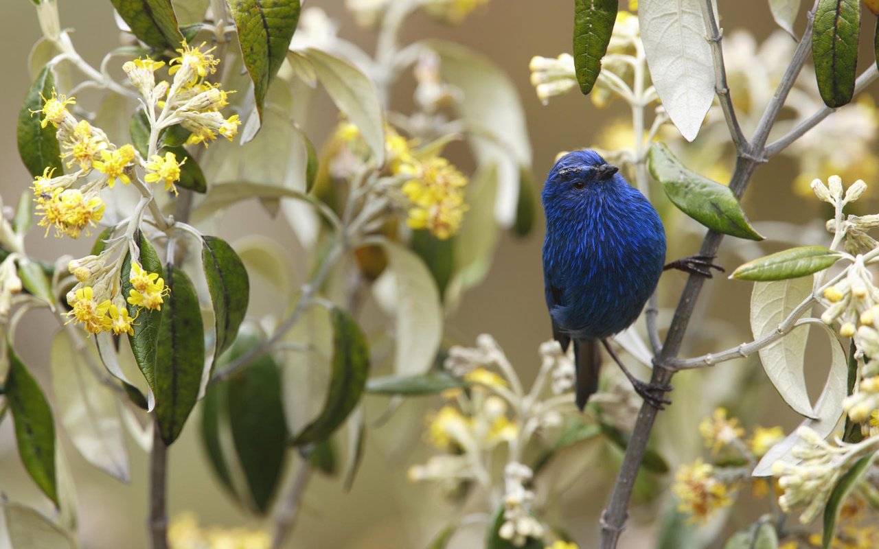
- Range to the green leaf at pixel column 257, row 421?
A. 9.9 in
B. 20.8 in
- B
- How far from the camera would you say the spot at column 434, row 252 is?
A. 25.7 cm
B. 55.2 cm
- B
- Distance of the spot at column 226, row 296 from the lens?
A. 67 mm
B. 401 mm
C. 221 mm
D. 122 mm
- B
